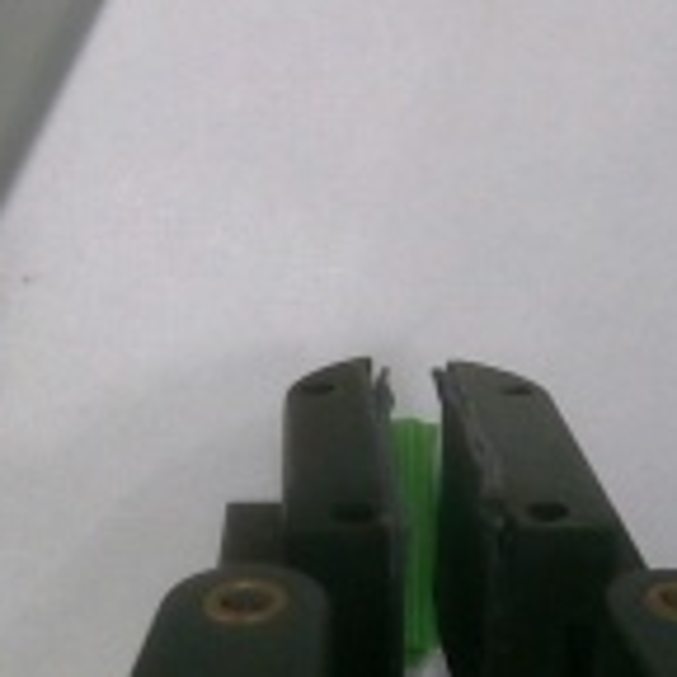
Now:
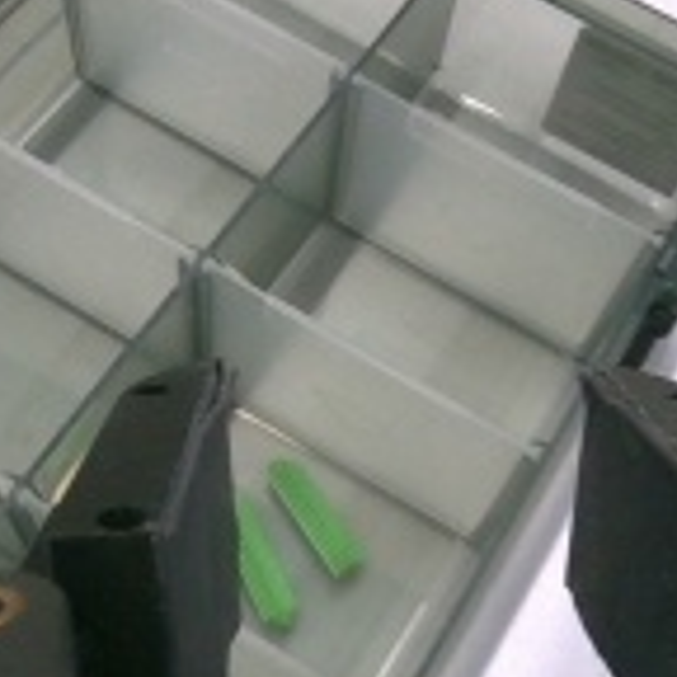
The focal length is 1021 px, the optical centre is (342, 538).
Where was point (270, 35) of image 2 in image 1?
out of view
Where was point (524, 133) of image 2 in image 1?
out of view
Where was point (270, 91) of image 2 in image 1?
out of view
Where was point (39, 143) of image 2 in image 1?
out of view
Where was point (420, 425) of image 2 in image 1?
out of view
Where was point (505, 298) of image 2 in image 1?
out of view
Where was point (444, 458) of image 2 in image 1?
out of view
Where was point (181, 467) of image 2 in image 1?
on the gripper
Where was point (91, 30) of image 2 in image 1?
out of view
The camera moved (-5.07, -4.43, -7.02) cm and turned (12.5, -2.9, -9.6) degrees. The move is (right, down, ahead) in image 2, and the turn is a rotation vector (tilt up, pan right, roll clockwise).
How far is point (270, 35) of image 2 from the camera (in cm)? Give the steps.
Match in image 1: out of view, so can't triangulate
Estimated depth ≈ 18.4 cm
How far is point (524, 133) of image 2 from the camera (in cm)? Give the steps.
Match in image 1: out of view, so can't triangulate
Estimated depth ≈ 23.1 cm
